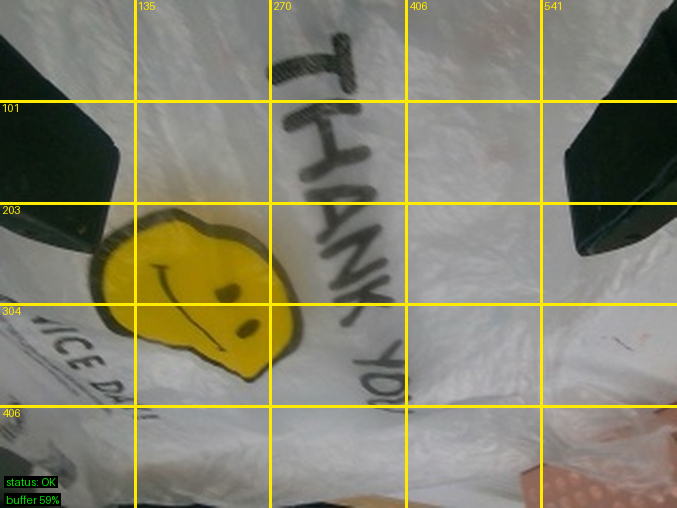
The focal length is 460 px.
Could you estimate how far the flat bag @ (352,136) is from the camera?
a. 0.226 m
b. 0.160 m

b

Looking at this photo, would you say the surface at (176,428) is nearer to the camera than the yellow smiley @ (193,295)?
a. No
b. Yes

a

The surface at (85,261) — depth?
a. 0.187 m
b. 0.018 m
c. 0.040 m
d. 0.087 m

a

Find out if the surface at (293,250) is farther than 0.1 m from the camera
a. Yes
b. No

a

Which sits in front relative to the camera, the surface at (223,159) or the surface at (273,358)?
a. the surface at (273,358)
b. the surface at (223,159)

b

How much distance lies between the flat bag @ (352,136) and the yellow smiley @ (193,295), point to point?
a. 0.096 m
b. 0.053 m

a

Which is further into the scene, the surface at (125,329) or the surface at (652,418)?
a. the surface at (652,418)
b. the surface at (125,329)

a

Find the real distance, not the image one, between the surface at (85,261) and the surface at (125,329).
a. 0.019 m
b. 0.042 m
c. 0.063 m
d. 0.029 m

b

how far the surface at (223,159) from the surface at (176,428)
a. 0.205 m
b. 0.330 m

a

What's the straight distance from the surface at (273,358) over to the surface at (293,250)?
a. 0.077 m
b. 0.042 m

a

